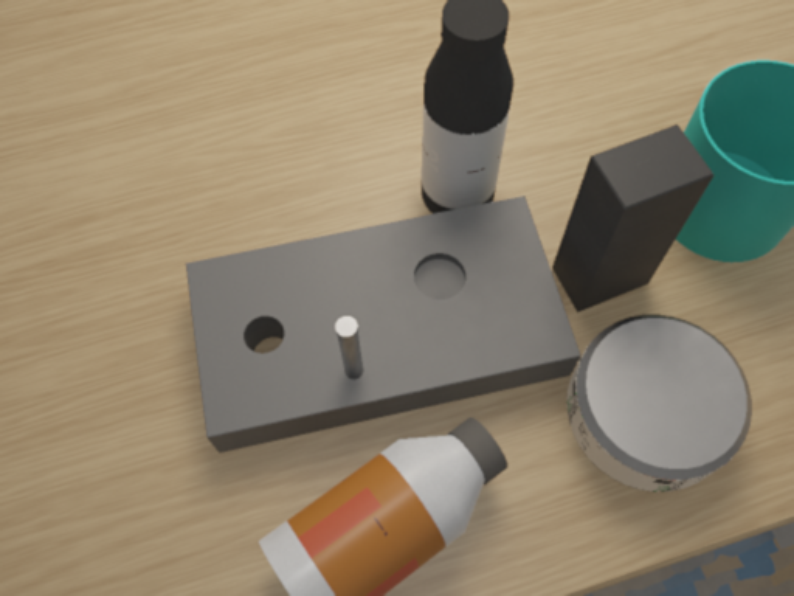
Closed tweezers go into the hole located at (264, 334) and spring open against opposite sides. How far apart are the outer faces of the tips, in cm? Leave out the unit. 2
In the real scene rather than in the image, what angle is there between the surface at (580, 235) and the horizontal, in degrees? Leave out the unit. 90
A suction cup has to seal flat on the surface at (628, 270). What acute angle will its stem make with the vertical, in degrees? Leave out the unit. 90
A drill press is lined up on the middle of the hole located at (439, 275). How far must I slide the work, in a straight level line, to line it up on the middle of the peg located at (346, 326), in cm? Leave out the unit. 7
